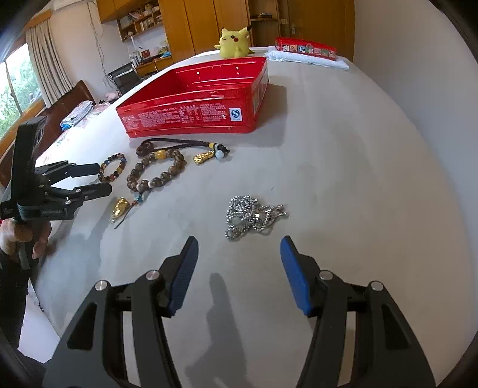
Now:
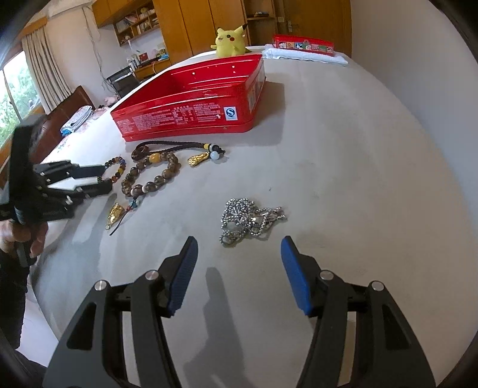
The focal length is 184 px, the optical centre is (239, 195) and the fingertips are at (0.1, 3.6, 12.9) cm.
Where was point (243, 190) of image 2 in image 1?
[246, 188]
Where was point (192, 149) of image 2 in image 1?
[197, 147]
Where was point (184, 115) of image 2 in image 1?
[190, 114]
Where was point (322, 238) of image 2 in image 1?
[320, 235]
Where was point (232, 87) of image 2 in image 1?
[238, 90]
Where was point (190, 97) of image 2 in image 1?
[196, 97]
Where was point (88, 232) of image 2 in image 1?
[93, 226]
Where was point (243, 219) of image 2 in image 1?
[248, 215]
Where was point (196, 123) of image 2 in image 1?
[201, 123]
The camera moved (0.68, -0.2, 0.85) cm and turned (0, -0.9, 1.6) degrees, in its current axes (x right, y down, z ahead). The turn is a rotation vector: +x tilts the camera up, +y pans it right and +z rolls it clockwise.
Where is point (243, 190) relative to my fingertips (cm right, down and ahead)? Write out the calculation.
Same point in image 1: (246, 188)
Lens distortion: small
Without the rotation = (246, 188) rotated by (0, 0.9, -1.6) degrees = (249, 188)
Disparity in x = 249 - 243 = 6 px, too small to triangulate
Depth ≈ 17.1 cm
Right of the camera = (x - centre x) · depth / focal length = (243 - 239) · 17.1 / 184 = 0.4 cm
Down from the camera = (y - centre y) · depth / focal length = (190 - 195) · 17.1 / 184 = -0.5 cm
Offset = (right, down, depth) - fingertips = (0.4, -0.5, 17.1) - (0.1, 3.6, 12.9) = (0.3, -4.1, 4.2) cm
Would closing now pinch that exact spot? no
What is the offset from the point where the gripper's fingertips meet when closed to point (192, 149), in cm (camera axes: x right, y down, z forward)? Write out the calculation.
Same point in image 1: (197, 147)
Lens distortion: small
Without the rotation = (197, 147) rotated by (0, 0.9, -1.6) degrees = (199, 148)
Disparity in x = 199 - 192 = 7 px, too small to triangulate
Depth ≈ 22.4 cm
Right of the camera ≈ -6.0 cm
Down from the camera ≈ -5.9 cm
Offset = (right, down, depth) - fingertips = (-6.0, -5.9, 22.4) - (0.1, 3.6, 12.9) = (-6.1, -9.5, 9.5) cm
Would closing now pinch that exact spot? no
